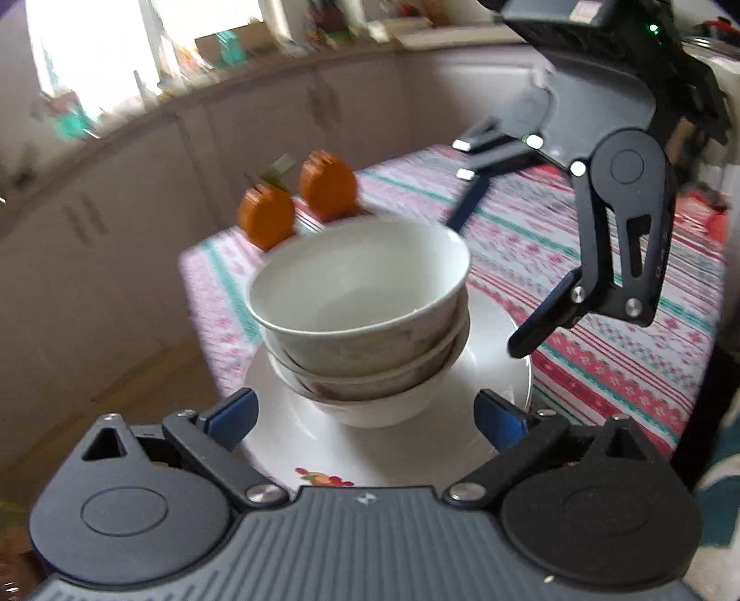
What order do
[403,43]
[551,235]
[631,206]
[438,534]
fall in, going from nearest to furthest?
[438,534] < [631,206] < [551,235] < [403,43]

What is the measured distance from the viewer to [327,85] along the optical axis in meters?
0.967

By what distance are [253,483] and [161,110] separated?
3.410 feet

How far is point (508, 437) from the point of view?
106 millimetres

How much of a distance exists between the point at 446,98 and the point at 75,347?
5.010 ft

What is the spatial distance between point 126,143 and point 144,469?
40.26 inches

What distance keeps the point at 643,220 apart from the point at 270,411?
0.736 ft

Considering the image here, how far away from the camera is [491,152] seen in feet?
0.591

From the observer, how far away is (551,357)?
230 millimetres

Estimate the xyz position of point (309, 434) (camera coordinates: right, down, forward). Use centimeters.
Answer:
(-3.6, 7.8, 20.6)

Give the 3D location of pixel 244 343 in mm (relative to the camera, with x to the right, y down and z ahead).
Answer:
(-118, 31, 320)

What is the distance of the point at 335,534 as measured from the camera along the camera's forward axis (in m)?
0.047

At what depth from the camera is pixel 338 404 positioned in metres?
0.157

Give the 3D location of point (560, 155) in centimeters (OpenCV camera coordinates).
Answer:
(9.1, -7.3, 13.1)

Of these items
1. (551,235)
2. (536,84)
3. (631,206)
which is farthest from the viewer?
(536,84)

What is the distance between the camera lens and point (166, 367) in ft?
3.526

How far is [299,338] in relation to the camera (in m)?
0.137

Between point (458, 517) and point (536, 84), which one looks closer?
point (458, 517)

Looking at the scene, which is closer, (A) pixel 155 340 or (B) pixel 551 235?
(B) pixel 551 235

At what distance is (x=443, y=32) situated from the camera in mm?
800

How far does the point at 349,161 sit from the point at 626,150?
3.848ft

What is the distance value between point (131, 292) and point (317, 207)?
0.810 m

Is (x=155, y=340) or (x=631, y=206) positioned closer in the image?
(x=631, y=206)
